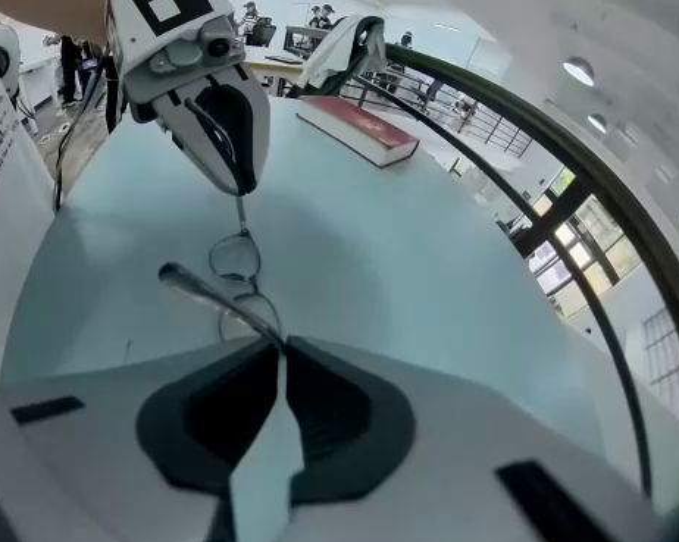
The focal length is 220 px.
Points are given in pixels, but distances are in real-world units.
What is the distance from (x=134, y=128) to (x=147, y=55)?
35.2cm

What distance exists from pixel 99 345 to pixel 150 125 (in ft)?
1.397

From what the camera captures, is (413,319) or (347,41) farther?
(347,41)

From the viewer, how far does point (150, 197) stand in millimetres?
208

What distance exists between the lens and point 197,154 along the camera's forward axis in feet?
0.434

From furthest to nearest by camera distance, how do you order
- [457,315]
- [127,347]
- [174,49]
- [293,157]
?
[293,157] > [457,315] > [127,347] > [174,49]

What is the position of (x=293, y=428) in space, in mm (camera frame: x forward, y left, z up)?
(165, 31, -129)

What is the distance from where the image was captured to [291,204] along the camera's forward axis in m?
0.292

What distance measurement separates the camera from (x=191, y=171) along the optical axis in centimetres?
25.7

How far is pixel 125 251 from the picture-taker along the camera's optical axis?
0.166m

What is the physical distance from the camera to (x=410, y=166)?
0.492 m

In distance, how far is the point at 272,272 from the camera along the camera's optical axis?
0.228 metres

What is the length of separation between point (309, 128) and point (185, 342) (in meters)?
0.498

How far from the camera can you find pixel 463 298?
1.029 feet

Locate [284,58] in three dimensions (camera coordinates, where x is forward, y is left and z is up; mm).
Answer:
(955, 277, 1306)

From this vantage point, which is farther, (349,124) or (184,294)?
(349,124)

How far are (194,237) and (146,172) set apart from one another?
157mm

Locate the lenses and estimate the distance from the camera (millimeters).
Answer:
[232, 257], 218 millimeters
